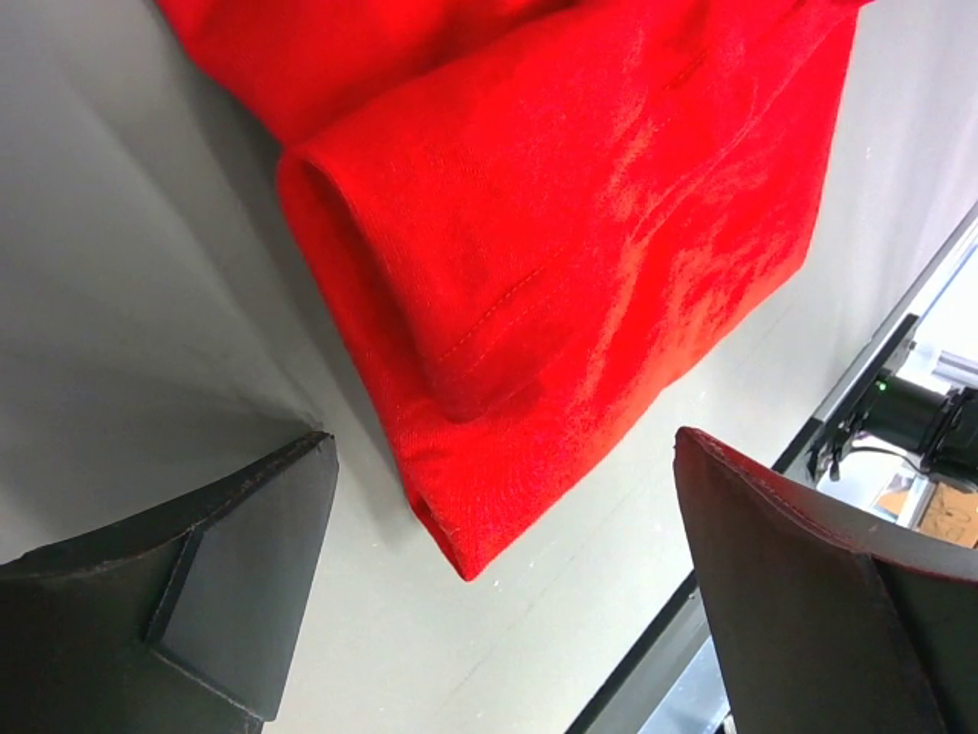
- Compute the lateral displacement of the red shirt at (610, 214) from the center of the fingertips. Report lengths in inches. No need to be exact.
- 1 inch right
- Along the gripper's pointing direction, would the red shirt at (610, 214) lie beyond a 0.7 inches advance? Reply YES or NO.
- YES
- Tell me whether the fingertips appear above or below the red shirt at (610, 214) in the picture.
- below
